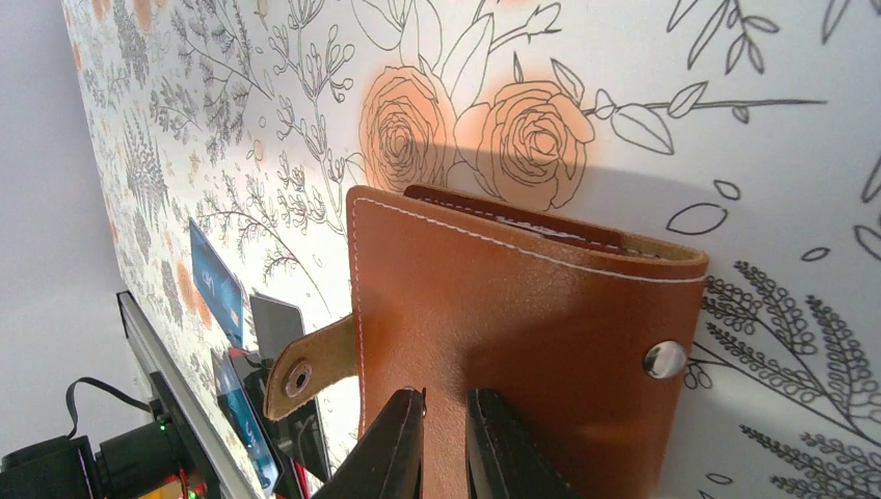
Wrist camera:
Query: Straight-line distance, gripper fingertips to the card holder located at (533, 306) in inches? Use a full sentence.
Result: The gap from the gripper tips to the card holder located at (533, 306) is around 1.3 in.
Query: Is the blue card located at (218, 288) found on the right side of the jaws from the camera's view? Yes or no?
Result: no
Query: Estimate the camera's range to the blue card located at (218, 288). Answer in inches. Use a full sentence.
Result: From the viewpoint of this photo, the blue card located at (218, 288) is 10.7 in away.
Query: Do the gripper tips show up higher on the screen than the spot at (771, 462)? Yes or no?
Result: Yes.
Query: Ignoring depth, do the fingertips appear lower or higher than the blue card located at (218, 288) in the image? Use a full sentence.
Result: In the image, the fingertips appear lower than the blue card located at (218, 288).
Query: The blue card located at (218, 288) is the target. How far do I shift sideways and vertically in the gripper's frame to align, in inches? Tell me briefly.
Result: It's 5.6 in to the left and 2.5 in down.
